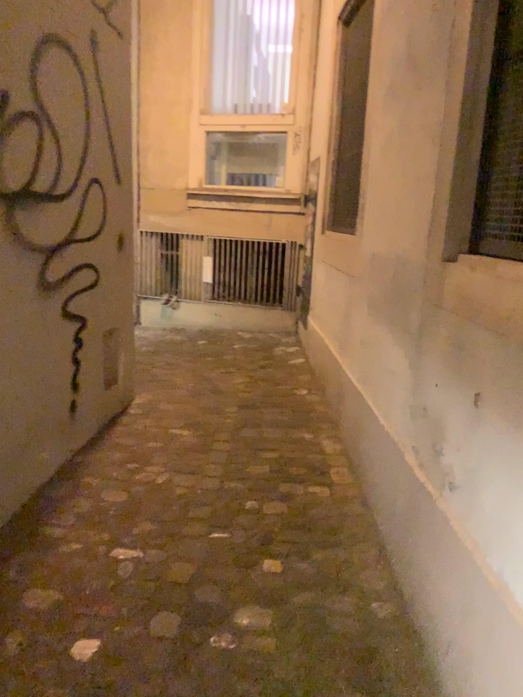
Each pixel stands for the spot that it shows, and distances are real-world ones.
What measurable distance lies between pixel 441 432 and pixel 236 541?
90 centimetres

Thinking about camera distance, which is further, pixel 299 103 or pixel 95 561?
pixel 299 103

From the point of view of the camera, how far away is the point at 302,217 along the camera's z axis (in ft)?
15.2

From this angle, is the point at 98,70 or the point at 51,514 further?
the point at 98,70

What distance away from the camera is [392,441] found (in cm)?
190

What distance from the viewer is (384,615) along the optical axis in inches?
66.5

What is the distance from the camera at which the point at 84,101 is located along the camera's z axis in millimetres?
2438

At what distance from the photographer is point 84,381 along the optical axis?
2.66 metres

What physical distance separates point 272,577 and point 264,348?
8.67 feet

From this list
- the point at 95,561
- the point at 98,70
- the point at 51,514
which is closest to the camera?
the point at 95,561

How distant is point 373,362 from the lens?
2.19 m

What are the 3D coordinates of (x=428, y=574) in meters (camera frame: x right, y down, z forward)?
(0.43, 0.60, 1.48)

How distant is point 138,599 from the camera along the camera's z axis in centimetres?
173

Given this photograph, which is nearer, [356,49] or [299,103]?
[356,49]

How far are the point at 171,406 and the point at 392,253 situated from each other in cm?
165

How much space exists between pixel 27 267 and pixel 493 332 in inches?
64.0

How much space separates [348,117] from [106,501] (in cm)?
232

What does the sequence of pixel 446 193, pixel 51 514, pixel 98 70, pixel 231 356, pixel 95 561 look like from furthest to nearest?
pixel 231 356, pixel 98 70, pixel 51 514, pixel 95 561, pixel 446 193

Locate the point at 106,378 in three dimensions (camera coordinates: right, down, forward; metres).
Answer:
(-0.78, 0.19, 2.91)

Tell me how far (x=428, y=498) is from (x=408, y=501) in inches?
7.2

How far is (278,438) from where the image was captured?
111 inches

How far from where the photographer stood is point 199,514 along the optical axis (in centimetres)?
217

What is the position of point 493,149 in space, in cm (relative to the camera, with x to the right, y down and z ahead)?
(57, -47, 140)
